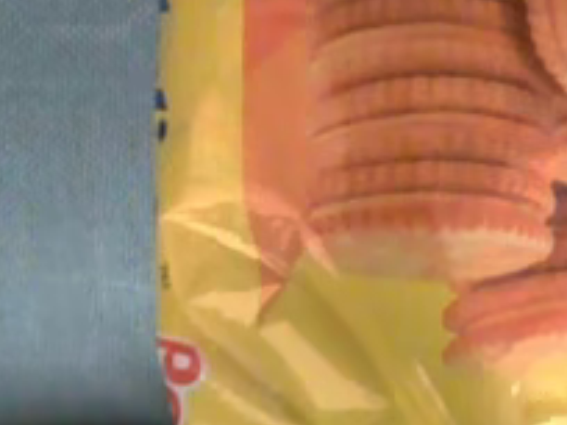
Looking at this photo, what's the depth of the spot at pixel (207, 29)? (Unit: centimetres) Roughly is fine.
6 centimeters
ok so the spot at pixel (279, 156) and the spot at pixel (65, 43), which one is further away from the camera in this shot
the spot at pixel (65, 43)
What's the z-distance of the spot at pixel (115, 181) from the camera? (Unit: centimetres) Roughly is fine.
14 centimeters
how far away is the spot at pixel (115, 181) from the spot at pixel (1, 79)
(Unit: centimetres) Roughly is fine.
2 centimeters
